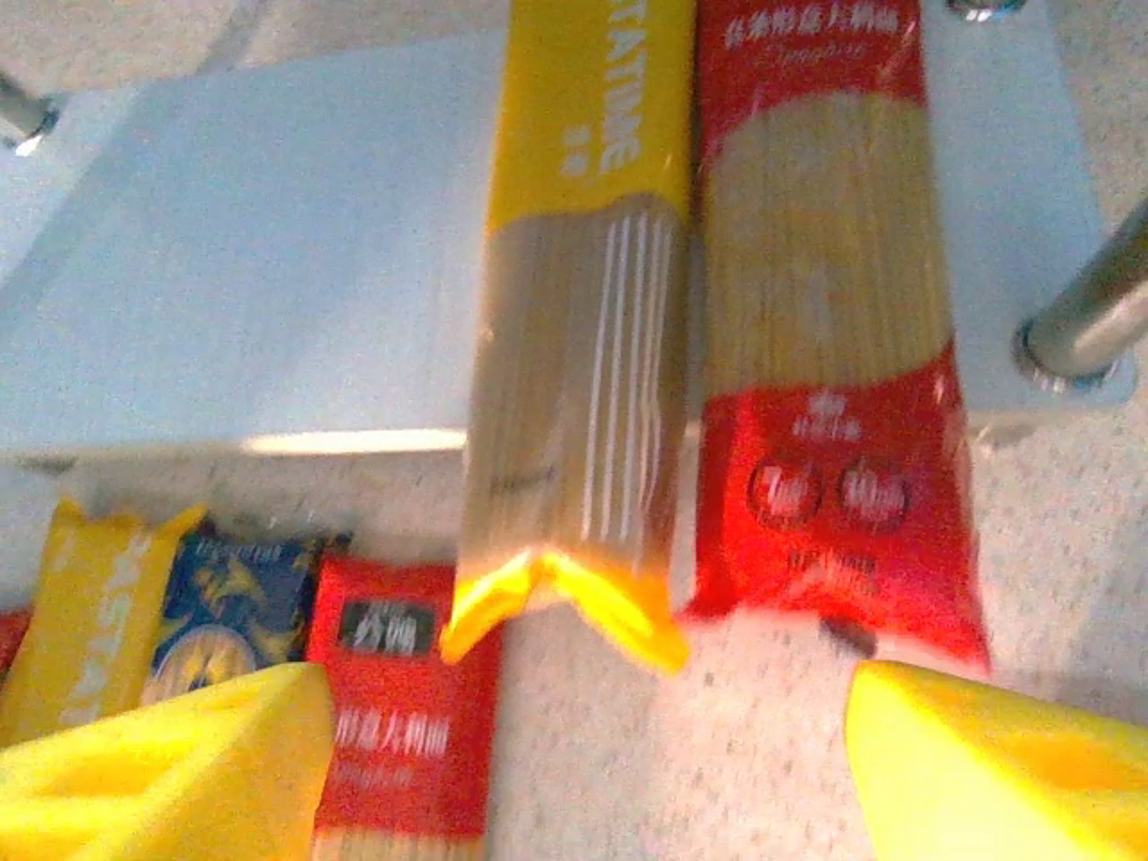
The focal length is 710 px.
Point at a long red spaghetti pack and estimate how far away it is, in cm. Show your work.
Position in the image: (826, 305)
Edges: (707, 333), (953, 333)
Size in pixels = 953 - 707 = 246 px
Actual size ≈ 7.6 cm
Distance from the camera = focal length × actual size / size in pixels = 710 × 7.6 / 246 = 21.9 cm
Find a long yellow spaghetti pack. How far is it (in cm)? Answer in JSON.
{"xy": [583, 269], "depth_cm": 23.6}
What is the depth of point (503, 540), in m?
0.214
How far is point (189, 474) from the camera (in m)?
0.354
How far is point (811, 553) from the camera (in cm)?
19.5
